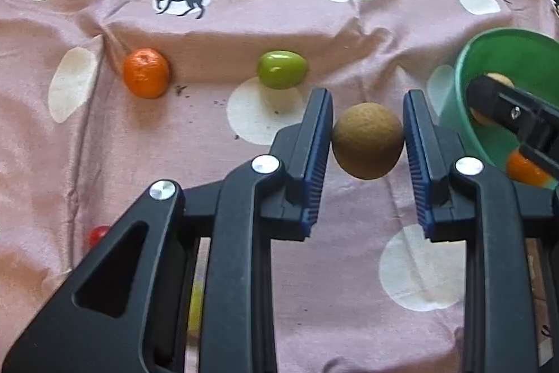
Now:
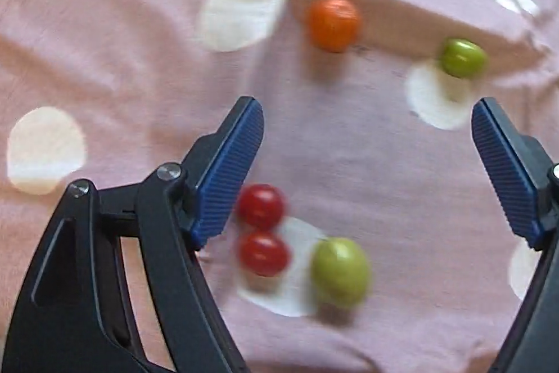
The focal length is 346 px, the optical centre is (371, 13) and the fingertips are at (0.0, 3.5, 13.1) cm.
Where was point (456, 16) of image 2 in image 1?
[267, 28]
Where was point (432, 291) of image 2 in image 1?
[288, 309]
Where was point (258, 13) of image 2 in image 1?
[80, 82]
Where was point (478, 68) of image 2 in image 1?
[302, 74]
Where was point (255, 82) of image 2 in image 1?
[81, 143]
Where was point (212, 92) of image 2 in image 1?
[60, 158]
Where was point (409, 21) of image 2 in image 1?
[219, 49]
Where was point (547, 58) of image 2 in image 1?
[384, 40]
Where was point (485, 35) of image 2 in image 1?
[302, 38]
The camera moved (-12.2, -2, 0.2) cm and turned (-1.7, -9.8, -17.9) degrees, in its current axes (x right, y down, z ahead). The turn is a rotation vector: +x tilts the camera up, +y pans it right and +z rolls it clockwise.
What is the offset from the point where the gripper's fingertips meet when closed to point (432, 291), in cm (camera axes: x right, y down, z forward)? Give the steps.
Same point in image 1: (288, 309)
Lens distortion: too large to triangulate
Depth: about 17.4 cm
Right of the camera: about 4.1 cm
Down from the camera: about 18.6 cm
Offset = (right, down, depth) - fingertips = (4.1, 18.6, 17.4) - (0.0, 3.5, 13.1) = (4.1, 15.1, 4.3) cm
Between the fingers? no
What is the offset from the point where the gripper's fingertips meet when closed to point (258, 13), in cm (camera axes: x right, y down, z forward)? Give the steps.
Same point in image 1: (80, 82)
Lens distortion: too large to triangulate
Depth: about 23.9 cm
Right of the camera: about -8.1 cm
Down from the camera: about -0.1 cm
Offset = (right, down, depth) - fingertips = (-8.1, -0.1, 23.9) - (0.0, 3.5, 13.1) = (-8.1, -3.6, 10.8) cm
Between the fingers? no
